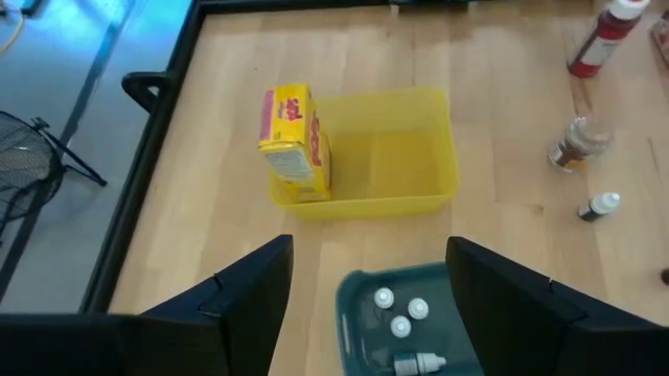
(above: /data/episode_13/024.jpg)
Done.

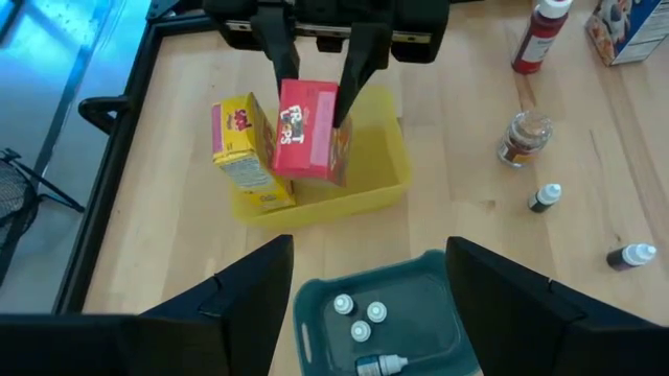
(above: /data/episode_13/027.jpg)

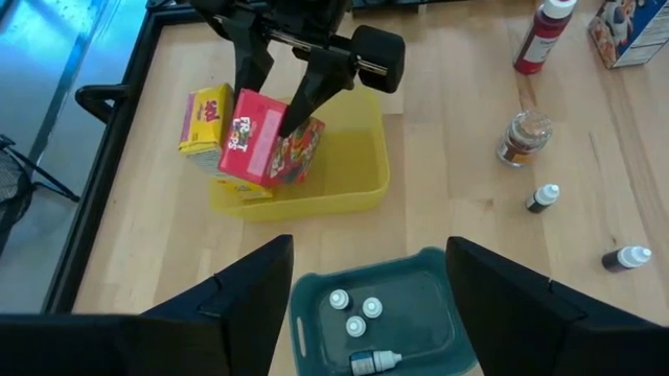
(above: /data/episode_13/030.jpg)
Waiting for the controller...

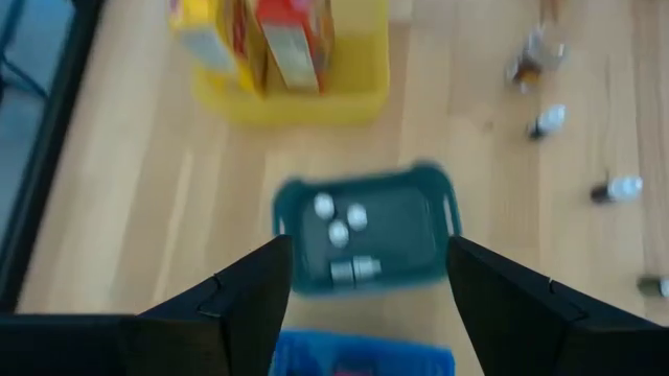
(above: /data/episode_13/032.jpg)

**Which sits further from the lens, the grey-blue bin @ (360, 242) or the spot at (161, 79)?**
The spot at (161, 79)

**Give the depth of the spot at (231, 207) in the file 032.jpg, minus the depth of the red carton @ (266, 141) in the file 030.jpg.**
79mm

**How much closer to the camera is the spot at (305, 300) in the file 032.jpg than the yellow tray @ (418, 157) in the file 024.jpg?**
69mm

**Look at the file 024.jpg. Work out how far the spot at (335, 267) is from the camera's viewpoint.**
366mm

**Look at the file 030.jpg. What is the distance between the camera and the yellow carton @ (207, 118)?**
303mm

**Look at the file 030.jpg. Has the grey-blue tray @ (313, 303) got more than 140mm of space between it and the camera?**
Yes

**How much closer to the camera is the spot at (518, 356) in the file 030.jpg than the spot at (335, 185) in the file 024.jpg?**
331mm

